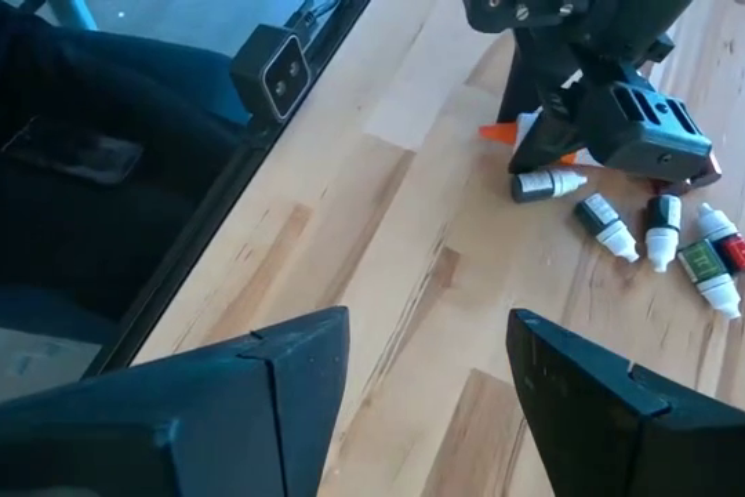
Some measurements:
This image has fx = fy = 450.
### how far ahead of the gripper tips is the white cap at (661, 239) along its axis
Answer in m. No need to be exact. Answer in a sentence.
Looking down the gripper's axis, the fingertips are behind the white cap at (661, 239) by 0.16 m.

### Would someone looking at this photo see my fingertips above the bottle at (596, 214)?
No.

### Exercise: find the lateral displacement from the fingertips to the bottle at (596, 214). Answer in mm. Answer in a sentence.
The lateral move that lines the hand up with the bottle at (596, 214) is 116 mm right.

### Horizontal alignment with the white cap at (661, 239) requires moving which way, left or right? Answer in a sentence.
To bring the tool in line with the white cap at (661, 239), nudge it right.

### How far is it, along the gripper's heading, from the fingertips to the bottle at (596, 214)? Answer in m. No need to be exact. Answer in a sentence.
The fingertips would draw even with the bottle at (596, 214) after a forward move of 0.17 m.

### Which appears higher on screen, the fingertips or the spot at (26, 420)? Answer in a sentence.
In the 2D image, the fingertips appear higher than the spot at (26, 420).

